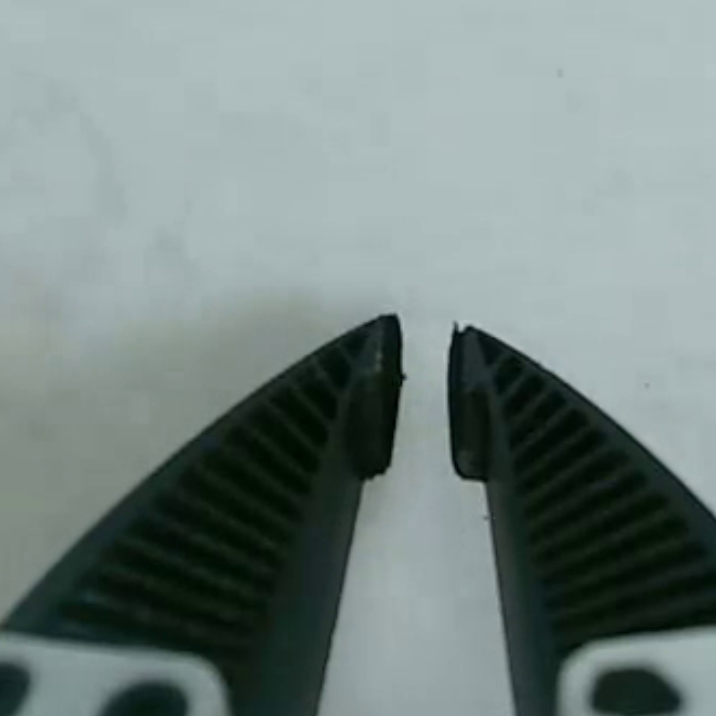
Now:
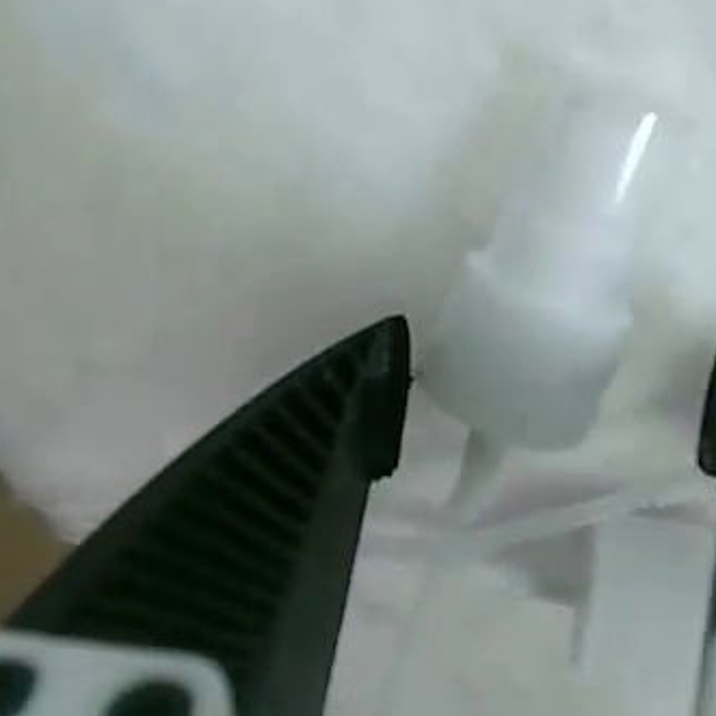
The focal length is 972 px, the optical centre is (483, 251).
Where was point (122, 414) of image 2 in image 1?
out of view
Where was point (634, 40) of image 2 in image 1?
out of view
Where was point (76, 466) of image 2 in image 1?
out of view
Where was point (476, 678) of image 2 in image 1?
out of view
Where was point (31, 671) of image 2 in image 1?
on the gripper
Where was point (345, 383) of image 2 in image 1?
on the gripper
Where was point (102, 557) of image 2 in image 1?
on the gripper
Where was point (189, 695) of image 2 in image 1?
on the gripper
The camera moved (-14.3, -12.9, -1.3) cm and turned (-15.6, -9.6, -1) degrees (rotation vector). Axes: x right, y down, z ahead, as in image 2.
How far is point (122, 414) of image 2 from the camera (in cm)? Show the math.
Match in image 1: out of view, so can't triangulate
Estimated depth ≈ 16.2 cm
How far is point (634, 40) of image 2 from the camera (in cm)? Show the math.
Match in image 1: out of view, so can't triangulate
Estimated depth ≈ 13.4 cm
